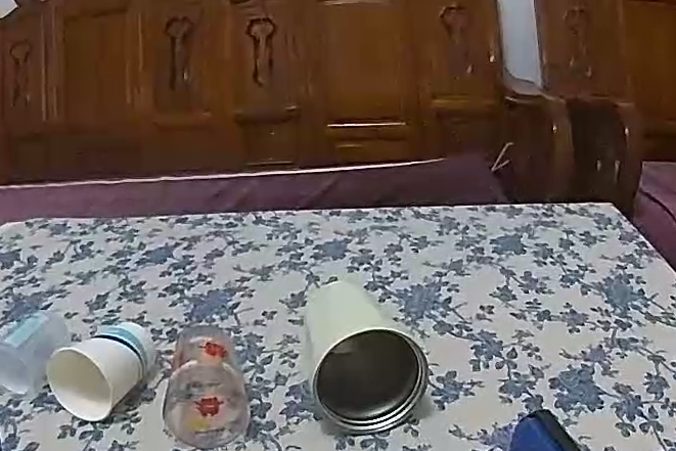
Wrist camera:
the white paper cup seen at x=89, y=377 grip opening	6.0 cm
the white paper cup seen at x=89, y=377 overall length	9.9 cm
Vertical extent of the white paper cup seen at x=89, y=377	6.3 cm
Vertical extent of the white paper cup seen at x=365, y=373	9.0 cm
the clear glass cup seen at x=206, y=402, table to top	6.1 cm
